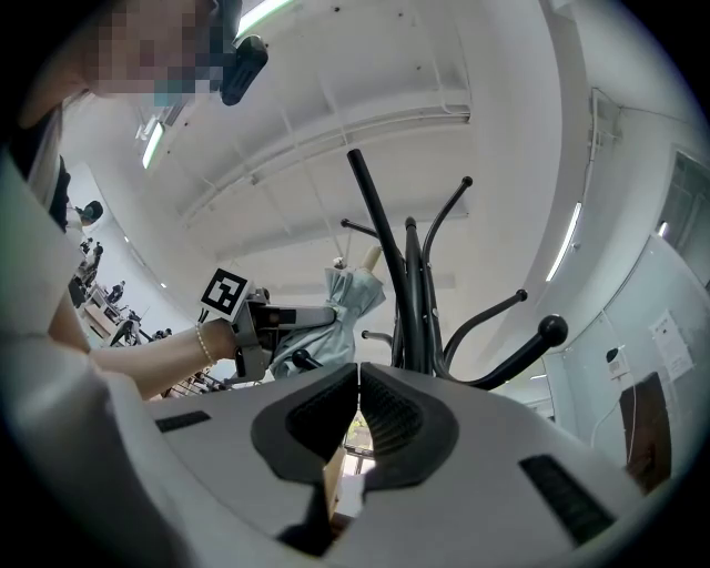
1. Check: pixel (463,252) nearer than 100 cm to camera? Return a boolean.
False
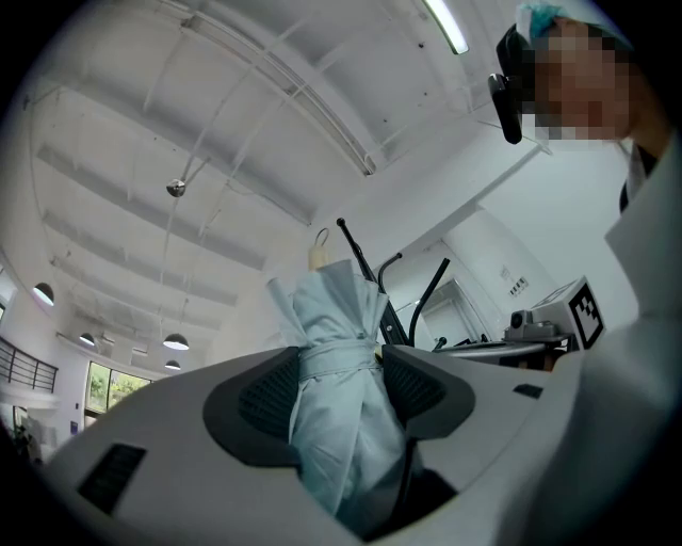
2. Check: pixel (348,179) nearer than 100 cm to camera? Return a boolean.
False
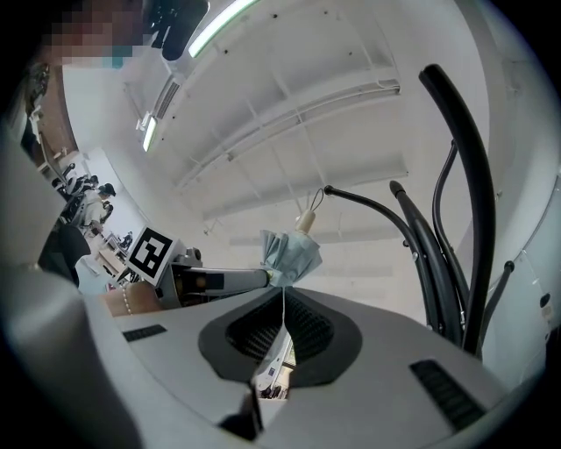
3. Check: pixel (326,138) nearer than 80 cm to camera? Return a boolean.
False
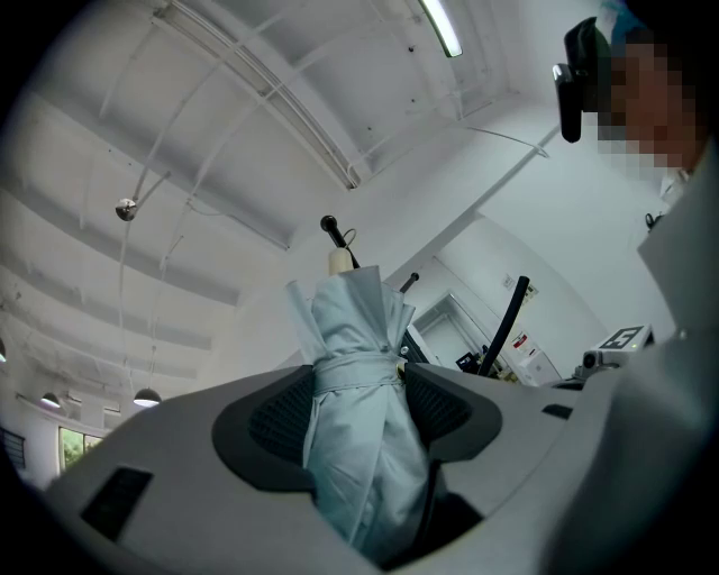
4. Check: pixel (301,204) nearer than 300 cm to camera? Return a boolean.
True
